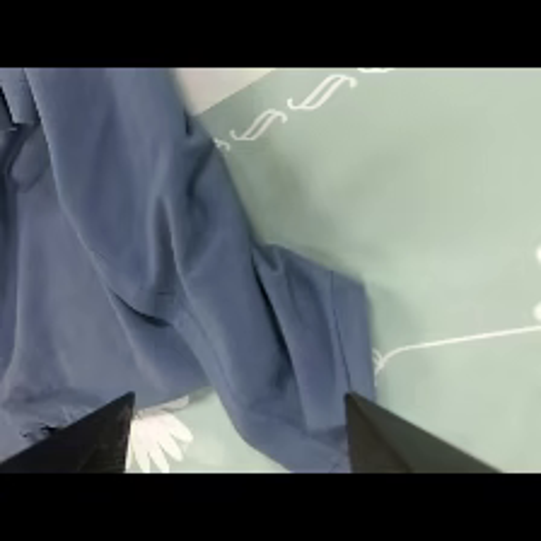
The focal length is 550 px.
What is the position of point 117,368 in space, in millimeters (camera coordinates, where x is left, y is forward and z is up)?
(79, 372, -46)

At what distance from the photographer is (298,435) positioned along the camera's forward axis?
0.29 meters

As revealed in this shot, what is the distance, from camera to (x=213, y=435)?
0.34 meters

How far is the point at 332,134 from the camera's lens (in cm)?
24.5

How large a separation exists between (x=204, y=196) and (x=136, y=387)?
0.14 meters

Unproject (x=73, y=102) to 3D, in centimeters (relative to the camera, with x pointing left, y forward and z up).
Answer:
(9.3, 31.8, 11.4)

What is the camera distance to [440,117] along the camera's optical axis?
0.22 m

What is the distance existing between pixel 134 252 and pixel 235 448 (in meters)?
0.13

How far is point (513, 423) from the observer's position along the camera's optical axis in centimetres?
23.0

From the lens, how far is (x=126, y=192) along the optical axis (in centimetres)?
31.9

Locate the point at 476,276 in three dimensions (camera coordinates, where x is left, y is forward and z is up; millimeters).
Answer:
(-98, 224, 10)

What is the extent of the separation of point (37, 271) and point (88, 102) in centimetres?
13.8

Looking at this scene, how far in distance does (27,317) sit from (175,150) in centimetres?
19.9

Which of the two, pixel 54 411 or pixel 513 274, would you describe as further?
pixel 54 411

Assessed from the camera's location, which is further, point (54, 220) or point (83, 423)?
point (54, 220)

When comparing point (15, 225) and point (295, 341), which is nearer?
point (295, 341)

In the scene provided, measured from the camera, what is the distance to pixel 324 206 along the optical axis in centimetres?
25.7

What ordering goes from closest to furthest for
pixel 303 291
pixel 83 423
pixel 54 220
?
pixel 83 423, pixel 303 291, pixel 54 220

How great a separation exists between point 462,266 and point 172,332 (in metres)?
0.17

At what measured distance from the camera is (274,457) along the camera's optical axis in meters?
0.30

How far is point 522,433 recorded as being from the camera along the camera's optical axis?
0.23m

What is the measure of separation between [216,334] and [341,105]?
0.13m

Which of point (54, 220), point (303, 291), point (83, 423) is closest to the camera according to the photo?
point (83, 423)
